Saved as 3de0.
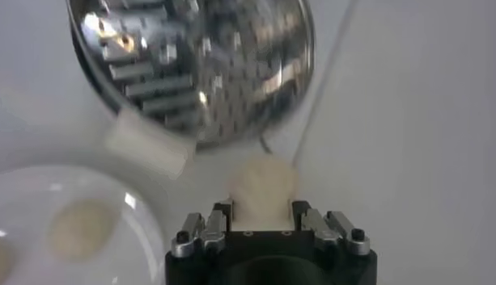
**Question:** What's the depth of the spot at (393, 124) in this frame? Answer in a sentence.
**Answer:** The range from the camera to the spot at (393, 124) is 59.0 cm.

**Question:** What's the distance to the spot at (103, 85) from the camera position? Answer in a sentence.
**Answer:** The camera is separated from the spot at (103, 85) by 30.4 cm.

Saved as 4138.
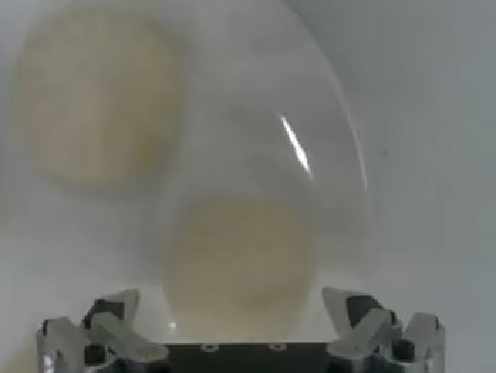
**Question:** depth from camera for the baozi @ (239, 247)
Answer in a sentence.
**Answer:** The baozi @ (239, 247) has a depth from the camera of 26.1 cm.

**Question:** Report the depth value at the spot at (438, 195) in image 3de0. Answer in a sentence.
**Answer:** The spot at (438, 195) in image 3de0 lies at roughly 64.0 cm from the camera.

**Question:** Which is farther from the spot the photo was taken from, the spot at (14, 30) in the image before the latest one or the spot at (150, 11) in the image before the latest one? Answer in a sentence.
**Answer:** Comparing how far the spot at (14, 30) in the image before the latest one and the spot at (150, 11) in the image before the latest one are from the camera, the farther is the spot at (14, 30) in the image before the latest one.

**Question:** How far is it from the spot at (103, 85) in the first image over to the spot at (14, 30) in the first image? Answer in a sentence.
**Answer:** Taking depth into account, the spot at (103, 85) in the first image and the spot at (14, 30) in the first image are 21.2 cm apart.

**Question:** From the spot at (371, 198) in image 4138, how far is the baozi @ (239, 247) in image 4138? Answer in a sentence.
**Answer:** Measured in 3D, the distance from the spot at (371, 198) in image 4138 to the baozi @ (239, 247) in image 4138 is 9.1 cm.

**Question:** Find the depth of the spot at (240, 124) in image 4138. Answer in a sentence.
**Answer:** From the lens, the spot at (240, 124) in image 4138 is about 25.7 cm away.

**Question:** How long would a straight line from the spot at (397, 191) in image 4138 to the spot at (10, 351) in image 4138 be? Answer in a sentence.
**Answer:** Measured in 3D, the distance from the spot at (397, 191) in image 4138 to the spot at (10, 351) in image 4138 is 23.9 cm.

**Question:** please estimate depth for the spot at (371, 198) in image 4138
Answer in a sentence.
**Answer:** The spot at (371, 198) in image 4138 has a depth from the camera of 29.5 cm.

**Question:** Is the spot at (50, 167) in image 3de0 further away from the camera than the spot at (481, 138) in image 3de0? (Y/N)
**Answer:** N.

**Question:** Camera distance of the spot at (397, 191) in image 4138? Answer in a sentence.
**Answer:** The spot at (397, 191) in image 4138 has a depth from the camera of 30.4 cm.

